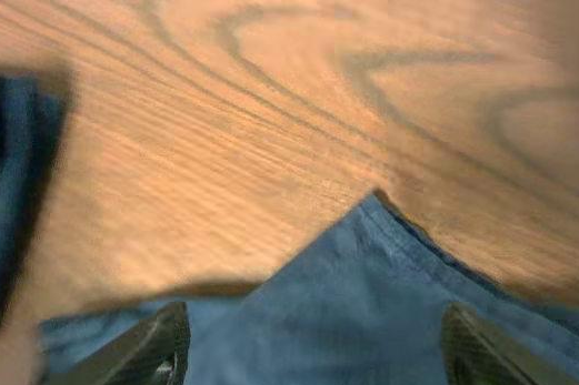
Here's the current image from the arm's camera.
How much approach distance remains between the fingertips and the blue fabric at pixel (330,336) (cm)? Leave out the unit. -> 9.1
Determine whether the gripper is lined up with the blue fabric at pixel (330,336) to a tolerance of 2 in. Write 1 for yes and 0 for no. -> 0
